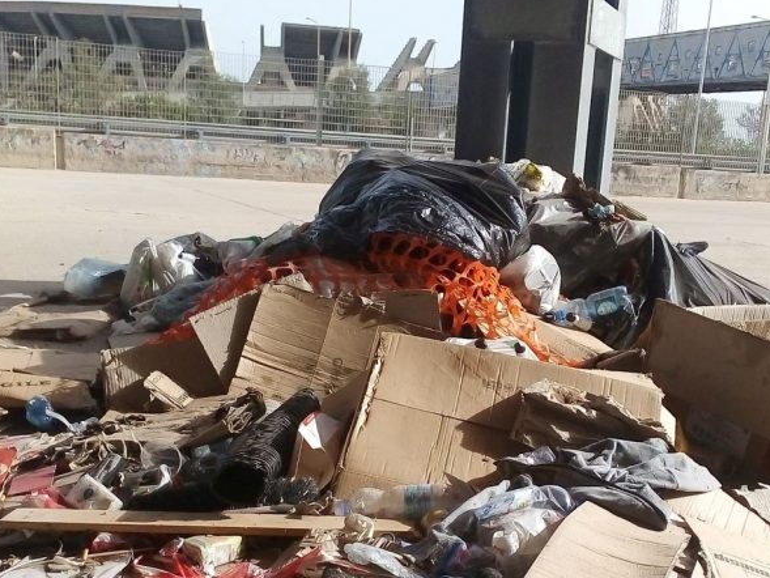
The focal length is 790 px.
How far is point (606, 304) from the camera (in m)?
4.340
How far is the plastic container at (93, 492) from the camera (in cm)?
249.2
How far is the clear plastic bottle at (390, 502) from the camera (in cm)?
244.1
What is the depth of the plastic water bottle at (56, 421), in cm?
314.5
